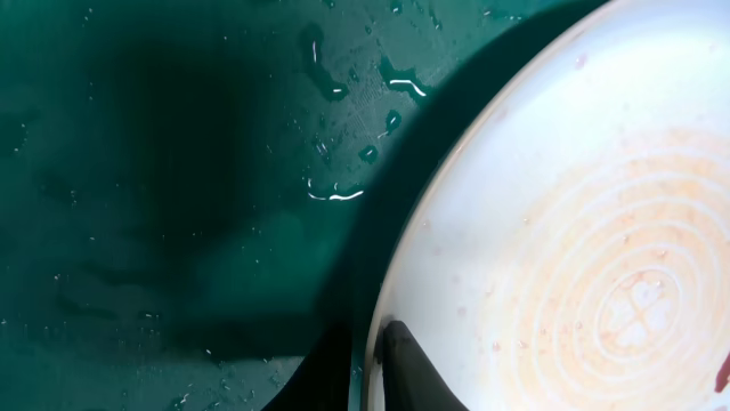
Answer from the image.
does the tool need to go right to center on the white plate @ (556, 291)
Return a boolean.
True

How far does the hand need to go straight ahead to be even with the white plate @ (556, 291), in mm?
The white plate @ (556, 291) is 14 mm ahead.

